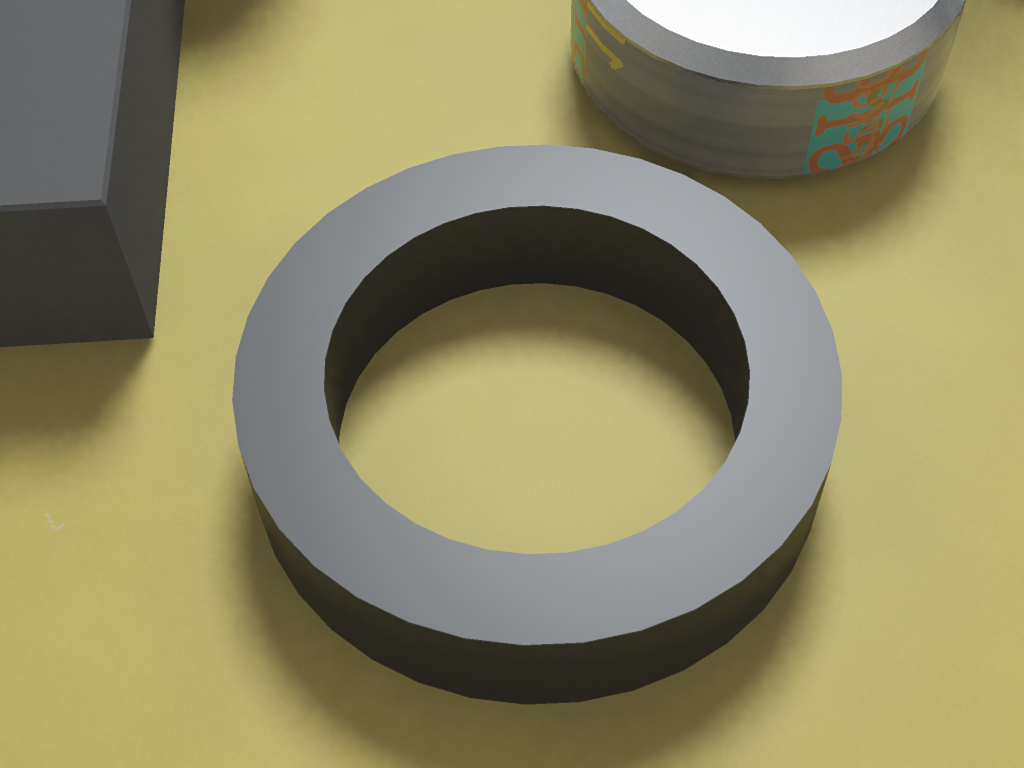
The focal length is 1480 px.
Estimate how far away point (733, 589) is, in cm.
24.0
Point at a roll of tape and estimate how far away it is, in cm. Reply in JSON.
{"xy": [542, 600], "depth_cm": 23.7}
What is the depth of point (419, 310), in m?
0.299
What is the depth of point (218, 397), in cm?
29.0
